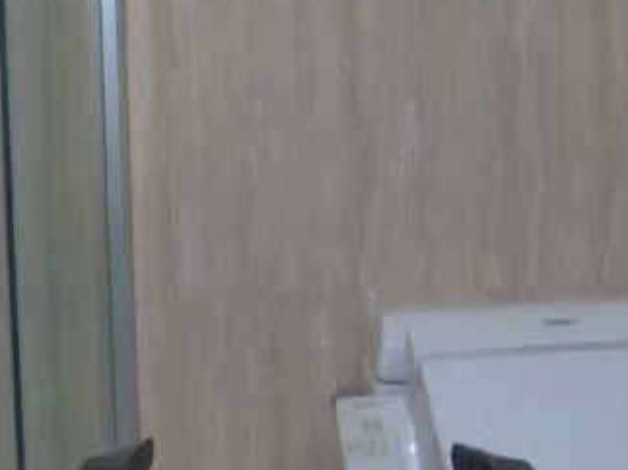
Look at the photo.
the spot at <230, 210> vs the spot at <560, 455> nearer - the spot at <560, 455>
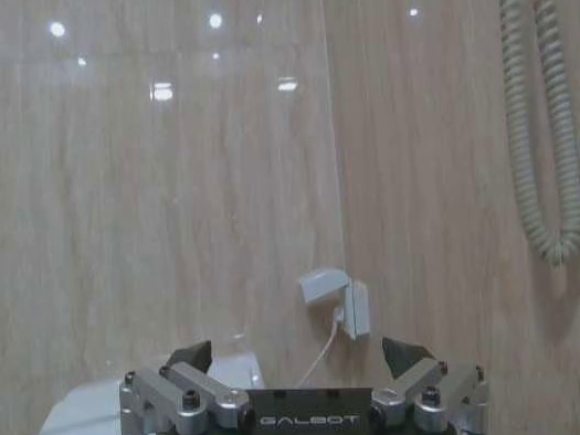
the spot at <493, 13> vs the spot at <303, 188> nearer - the spot at <493, 13>
